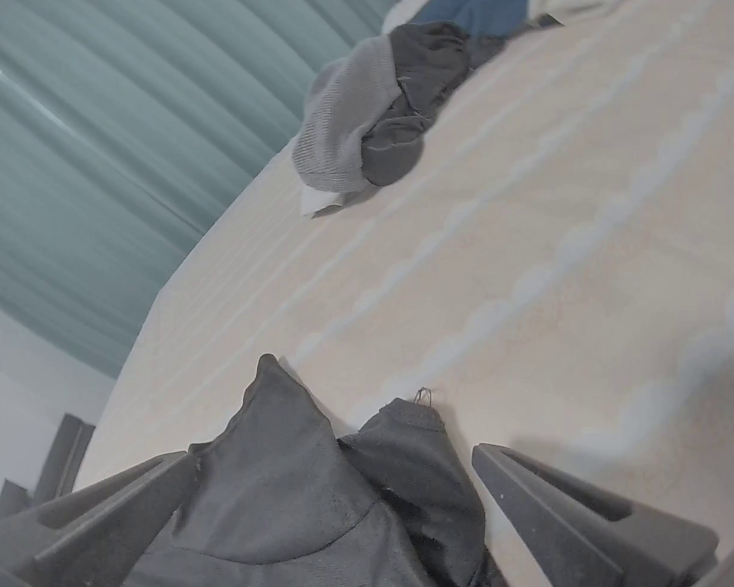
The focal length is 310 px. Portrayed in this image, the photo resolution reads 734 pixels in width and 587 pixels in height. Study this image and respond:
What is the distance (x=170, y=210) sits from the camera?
1398 millimetres

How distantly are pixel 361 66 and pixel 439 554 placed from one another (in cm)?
39.0

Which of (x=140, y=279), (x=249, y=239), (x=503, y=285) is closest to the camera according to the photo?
(x=503, y=285)

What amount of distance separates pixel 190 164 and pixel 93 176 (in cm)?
56.2

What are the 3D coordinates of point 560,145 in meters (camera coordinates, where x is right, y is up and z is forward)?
(0.131, 0.097, 0.179)

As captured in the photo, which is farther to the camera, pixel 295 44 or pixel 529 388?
pixel 295 44

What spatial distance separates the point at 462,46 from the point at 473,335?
1.251 ft

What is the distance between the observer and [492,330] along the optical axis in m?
0.15

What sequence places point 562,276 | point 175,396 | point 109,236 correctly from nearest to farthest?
point 562,276, point 175,396, point 109,236

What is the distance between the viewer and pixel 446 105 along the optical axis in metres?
0.33

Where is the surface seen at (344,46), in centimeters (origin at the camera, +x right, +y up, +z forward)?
(-7.0, 112.7, 118.2)

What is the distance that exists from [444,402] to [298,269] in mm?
230

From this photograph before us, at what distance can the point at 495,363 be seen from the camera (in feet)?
0.44

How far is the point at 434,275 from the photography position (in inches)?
7.55

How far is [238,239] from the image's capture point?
652 millimetres

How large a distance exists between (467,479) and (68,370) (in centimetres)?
282.8

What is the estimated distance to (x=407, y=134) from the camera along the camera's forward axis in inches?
12.00

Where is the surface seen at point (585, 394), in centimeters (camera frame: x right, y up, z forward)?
(8.4, -3.7, 10.3)

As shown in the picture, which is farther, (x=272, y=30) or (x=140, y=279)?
(x=140, y=279)

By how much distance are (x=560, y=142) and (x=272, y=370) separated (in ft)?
0.88

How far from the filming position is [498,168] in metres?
0.21

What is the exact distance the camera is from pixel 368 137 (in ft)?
0.96

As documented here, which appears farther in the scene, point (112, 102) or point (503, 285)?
point (112, 102)
